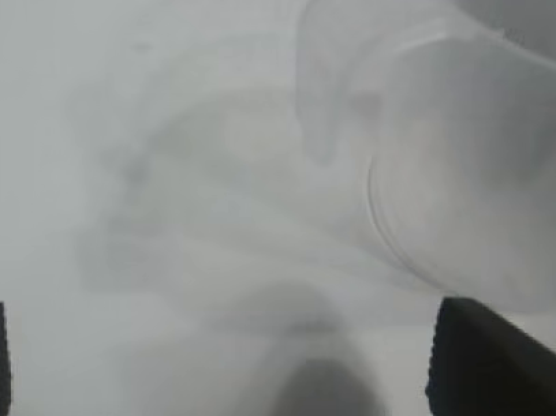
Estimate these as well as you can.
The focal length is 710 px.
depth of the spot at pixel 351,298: 0.16 meters
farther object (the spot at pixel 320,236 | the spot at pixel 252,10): the spot at pixel 252,10
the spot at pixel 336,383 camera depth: 0.15 meters
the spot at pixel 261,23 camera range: 0.21 meters
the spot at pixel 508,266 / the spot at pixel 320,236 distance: 0.04 meters
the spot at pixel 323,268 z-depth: 0.17 meters
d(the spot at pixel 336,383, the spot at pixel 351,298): 0.02 meters
